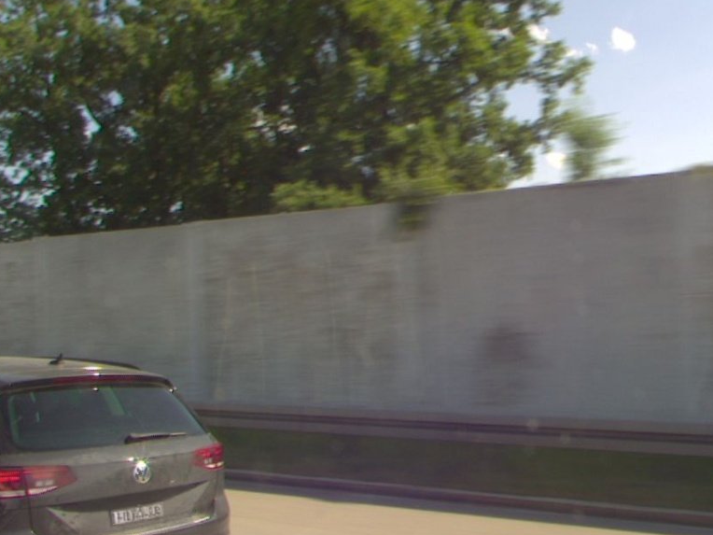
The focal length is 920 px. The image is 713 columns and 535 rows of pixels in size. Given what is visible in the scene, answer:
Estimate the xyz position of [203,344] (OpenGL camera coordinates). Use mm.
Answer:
(-2300, -1158, -14713)

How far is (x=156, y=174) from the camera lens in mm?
50588

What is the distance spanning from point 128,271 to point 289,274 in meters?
3.60

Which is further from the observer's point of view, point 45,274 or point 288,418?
point 45,274

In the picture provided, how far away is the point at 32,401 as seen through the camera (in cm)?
469

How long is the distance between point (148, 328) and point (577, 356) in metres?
7.70

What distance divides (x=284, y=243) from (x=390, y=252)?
1.94 m

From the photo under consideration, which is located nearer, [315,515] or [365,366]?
[315,515]

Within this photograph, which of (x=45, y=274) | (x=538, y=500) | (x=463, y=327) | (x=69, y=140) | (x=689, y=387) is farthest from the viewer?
(x=69, y=140)

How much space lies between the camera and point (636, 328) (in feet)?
33.3

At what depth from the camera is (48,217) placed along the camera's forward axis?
1925 inches

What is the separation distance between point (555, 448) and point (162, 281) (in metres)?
8.43

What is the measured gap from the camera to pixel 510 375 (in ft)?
36.6

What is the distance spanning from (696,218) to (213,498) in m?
7.40

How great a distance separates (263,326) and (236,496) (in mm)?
10081

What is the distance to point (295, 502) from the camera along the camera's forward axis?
409 centimetres

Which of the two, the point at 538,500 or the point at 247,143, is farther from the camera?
the point at 247,143

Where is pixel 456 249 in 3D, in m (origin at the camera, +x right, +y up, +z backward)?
(1.31, 0.22, -11.75)

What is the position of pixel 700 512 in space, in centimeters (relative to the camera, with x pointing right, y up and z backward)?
(287, -197, -724)

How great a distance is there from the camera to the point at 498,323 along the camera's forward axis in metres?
11.3

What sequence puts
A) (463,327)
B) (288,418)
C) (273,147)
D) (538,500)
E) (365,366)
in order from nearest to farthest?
(538,500) < (288,418) < (463,327) < (365,366) < (273,147)

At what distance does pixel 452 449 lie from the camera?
34.1 feet

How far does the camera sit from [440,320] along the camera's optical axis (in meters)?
11.9
